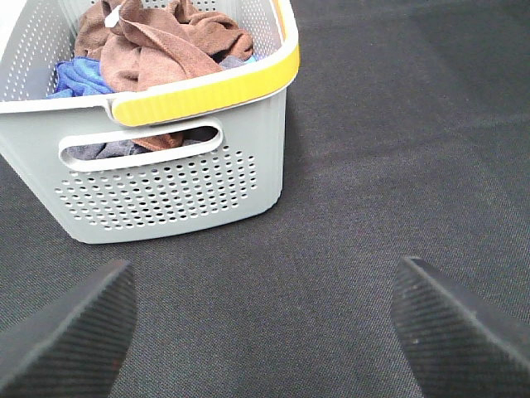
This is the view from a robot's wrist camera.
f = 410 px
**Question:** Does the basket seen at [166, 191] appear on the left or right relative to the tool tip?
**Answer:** left

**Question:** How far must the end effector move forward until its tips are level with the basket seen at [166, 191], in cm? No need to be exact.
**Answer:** 22

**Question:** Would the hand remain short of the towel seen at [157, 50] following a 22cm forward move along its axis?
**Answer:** yes

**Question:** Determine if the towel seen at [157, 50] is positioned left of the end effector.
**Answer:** yes

